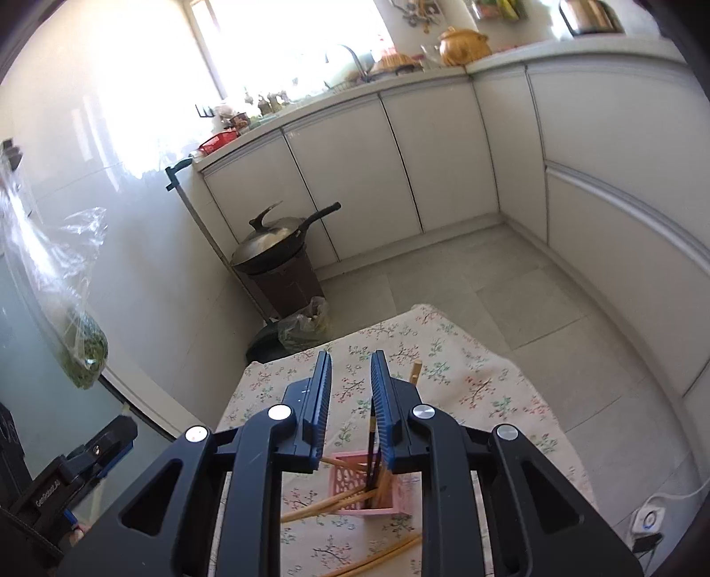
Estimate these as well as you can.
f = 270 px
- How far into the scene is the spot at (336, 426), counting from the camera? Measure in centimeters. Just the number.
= 40.6
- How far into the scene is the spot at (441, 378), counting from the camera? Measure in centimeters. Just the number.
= 40.2
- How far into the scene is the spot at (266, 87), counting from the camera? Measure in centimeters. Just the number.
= 123.0
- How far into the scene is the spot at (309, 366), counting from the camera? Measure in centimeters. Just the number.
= 52.9
